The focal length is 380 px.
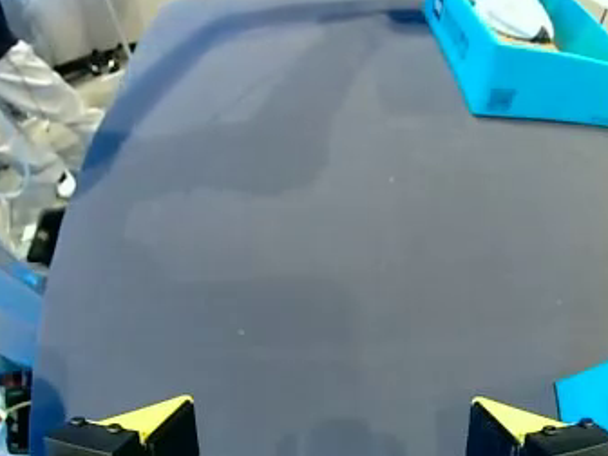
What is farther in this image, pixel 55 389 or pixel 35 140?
pixel 35 140

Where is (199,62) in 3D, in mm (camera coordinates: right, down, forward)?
(-206, -327, 680)

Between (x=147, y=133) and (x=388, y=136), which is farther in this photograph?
(x=147, y=133)

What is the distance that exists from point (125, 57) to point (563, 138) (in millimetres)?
2413

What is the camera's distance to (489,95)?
0.50 meters

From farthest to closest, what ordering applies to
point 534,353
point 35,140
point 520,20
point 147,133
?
point 35,140
point 147,133
point 520,20
point 534,353

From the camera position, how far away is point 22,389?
30.59 inches

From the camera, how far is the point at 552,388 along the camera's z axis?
1.070 ft

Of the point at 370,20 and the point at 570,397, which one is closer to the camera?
the point at 570,397

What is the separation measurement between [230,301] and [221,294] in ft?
0.05

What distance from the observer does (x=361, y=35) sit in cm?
68.1

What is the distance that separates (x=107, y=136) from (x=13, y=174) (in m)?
1.76

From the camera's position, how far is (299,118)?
1.840 ft

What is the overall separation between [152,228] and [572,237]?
1.847 ft

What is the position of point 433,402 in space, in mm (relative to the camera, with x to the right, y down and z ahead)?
(129, 175, 339)

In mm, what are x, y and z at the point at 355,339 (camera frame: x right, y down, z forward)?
(53, 116, 383)

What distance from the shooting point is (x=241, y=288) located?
42.6 cm

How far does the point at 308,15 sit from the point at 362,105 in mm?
340

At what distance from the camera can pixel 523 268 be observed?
1.324 feet

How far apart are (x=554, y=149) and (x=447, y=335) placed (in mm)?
364

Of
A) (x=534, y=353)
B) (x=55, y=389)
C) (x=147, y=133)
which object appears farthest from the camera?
(x=147, y=133)

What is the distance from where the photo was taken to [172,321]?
413mm

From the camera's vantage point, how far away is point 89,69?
2.17 metres
